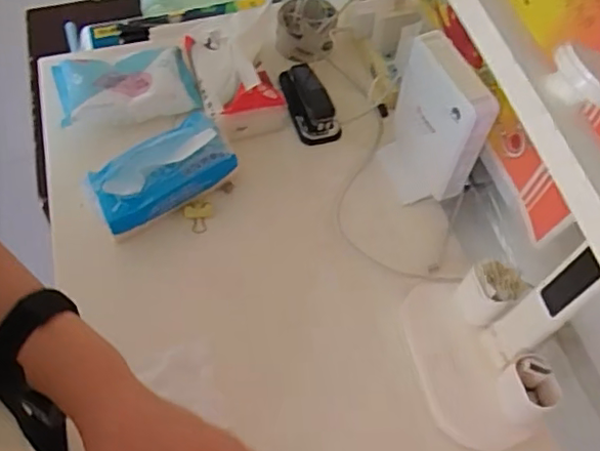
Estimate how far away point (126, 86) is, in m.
0.776
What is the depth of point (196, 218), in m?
0.700
